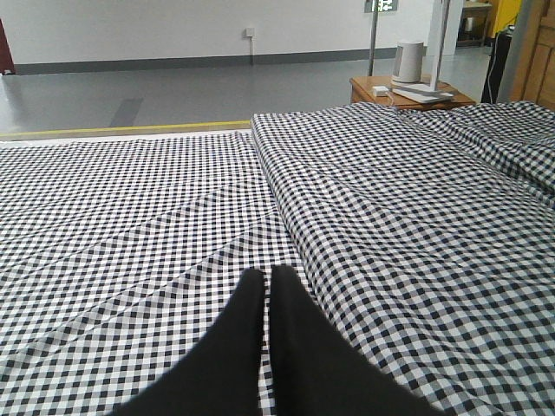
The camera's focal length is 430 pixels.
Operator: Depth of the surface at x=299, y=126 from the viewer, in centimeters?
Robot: 130.0 centimeters
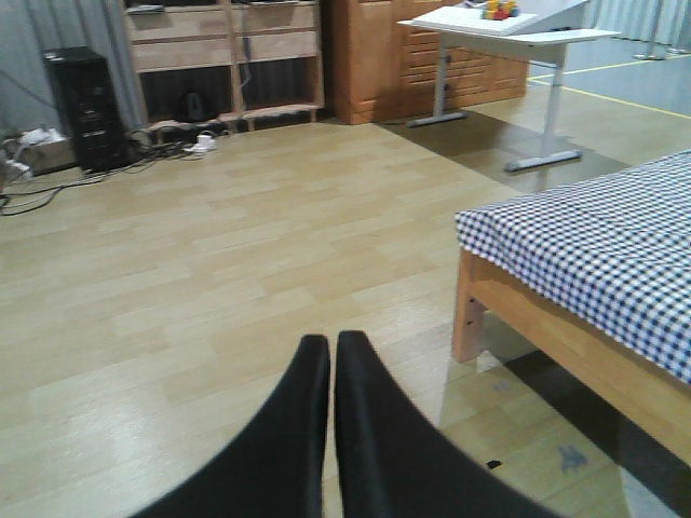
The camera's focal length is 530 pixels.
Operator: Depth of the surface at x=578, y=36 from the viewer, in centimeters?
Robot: 256.2 centimeters
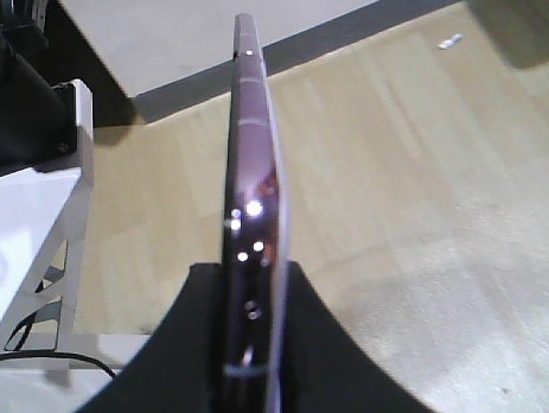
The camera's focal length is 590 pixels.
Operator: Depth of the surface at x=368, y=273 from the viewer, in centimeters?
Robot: 116.5 centimeters
